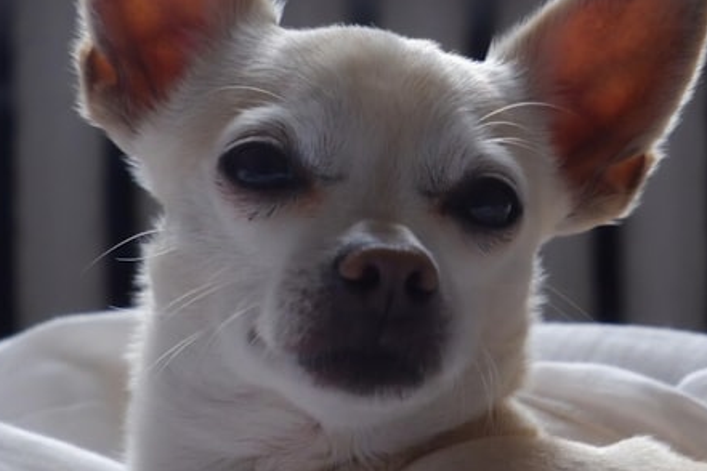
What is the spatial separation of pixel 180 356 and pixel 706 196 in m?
1.63

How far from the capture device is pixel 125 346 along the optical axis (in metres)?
1.52

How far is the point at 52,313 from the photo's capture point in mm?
2676

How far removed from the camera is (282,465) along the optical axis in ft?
3.61

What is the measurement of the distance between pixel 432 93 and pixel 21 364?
57 cm

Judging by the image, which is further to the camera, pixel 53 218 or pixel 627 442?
pixel 53 218

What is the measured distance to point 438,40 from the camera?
8.47 ft

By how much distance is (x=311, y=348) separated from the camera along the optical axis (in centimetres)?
103

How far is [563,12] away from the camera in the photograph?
1.21 m

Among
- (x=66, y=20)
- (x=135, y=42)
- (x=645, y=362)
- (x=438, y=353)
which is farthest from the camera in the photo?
(x=66, y=20)

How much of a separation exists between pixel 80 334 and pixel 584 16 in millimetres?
570

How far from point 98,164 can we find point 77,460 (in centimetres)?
136

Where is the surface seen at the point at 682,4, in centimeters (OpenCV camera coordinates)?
(23, -16, 118)

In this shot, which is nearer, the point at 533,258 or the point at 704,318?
the point at 533,258

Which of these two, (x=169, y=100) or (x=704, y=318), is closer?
(x=169, y=100)

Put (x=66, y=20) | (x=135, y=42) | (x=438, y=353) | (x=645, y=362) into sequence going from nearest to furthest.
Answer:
(x=438, y=353) < (x=135, y=42) < (x=645, y=362) < (x=66, y=20)

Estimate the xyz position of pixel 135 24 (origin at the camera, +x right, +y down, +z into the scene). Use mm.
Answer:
(-154, -149, 1228)

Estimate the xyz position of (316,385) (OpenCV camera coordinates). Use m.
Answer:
(-0.02, 0.09, 1.03)

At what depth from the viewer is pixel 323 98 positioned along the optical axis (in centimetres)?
109

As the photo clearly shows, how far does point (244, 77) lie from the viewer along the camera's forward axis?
116 cm

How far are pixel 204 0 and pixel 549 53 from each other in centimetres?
25

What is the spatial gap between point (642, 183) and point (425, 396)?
322mm

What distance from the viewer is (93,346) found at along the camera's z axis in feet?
5.01
